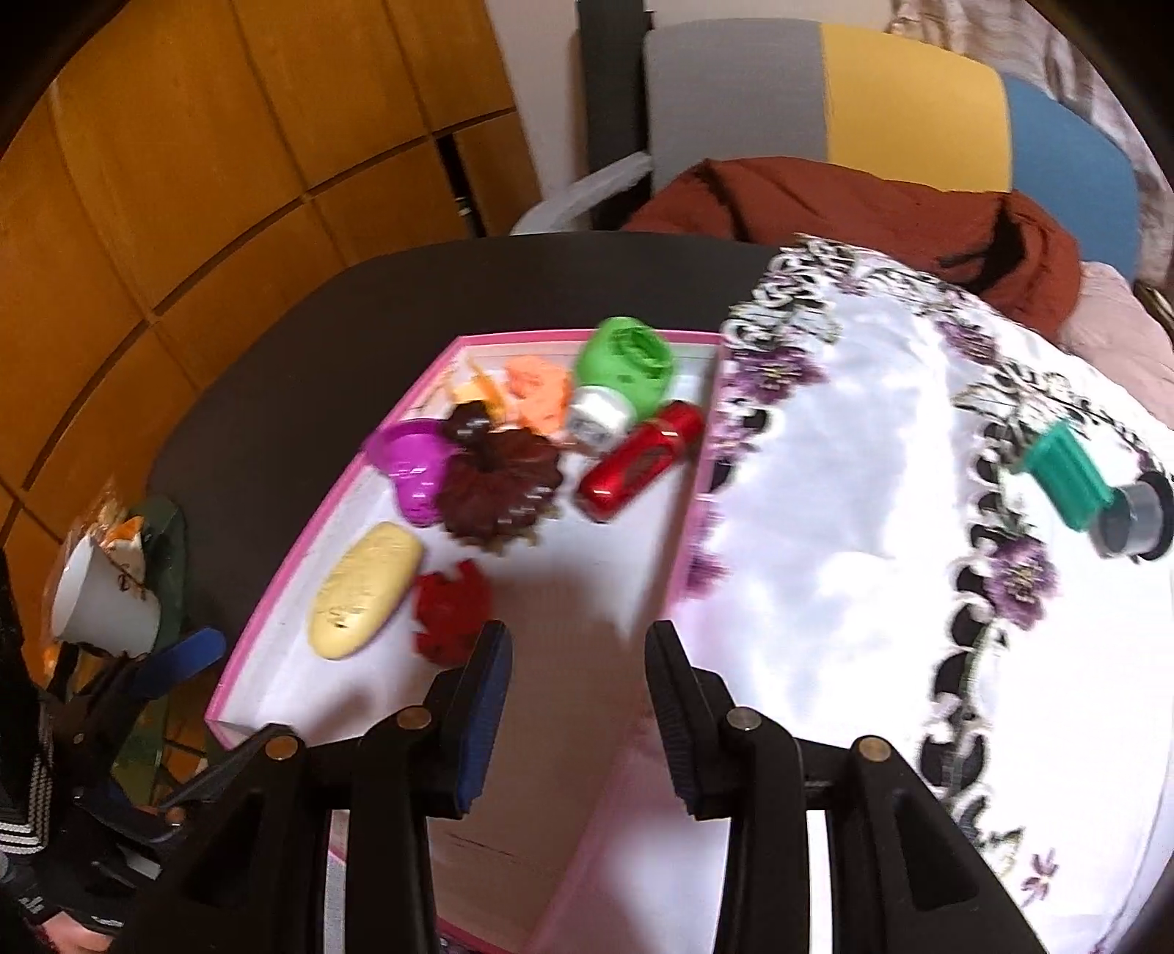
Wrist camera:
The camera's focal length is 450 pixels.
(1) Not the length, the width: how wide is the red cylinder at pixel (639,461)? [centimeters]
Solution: 2.4 cm.
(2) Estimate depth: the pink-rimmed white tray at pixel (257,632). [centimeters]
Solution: 18.6 cm.
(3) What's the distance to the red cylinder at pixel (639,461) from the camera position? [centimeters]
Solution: 19.9 cm.
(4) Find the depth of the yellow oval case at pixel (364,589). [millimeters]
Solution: 186 mm.
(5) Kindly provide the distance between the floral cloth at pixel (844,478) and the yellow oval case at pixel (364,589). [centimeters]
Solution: 23.5 cm.
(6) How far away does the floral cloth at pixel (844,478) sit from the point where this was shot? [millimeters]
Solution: 195 mm.
